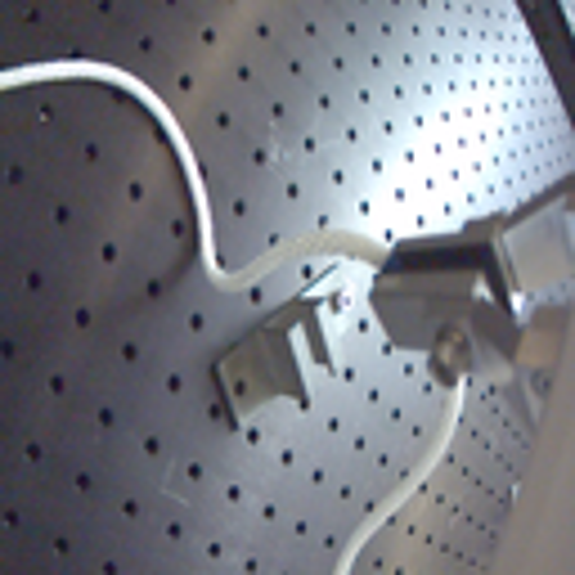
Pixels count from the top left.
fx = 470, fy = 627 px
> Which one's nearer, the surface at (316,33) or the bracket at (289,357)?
That would be the bracket at (289,357).
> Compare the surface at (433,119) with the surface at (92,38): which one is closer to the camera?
The surface at (92,38) sits closer.
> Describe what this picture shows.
A slightly blurry close-up shows a perforated metal surface with a small metal bracket on it and pale cables running to a shiny metal fitting at the right.
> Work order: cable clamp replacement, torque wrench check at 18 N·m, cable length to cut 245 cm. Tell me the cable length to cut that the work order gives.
The work order gives a cable length of 245 cm.
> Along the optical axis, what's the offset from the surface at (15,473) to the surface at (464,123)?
18.8 centimeters farther.
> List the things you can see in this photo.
A perforated metal panel, pale cables, a metal bracket and a silvery block-shaped fitting are in view.
